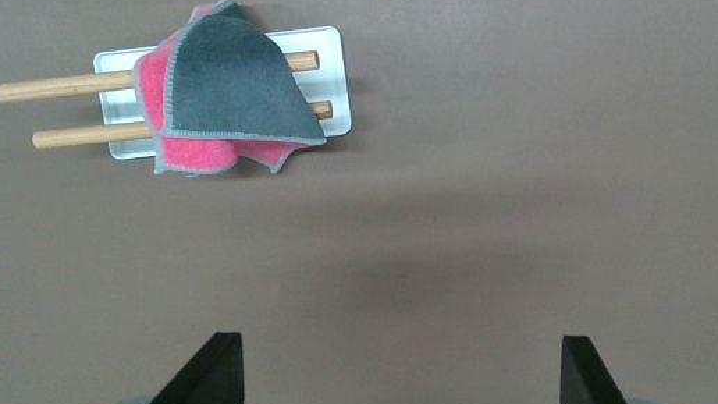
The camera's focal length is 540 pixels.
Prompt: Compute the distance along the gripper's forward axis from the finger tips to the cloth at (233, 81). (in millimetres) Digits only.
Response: 234

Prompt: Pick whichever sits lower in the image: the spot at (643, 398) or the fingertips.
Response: the spot at (643, 398)

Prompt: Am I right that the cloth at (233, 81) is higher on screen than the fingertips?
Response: yes

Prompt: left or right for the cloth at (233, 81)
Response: left

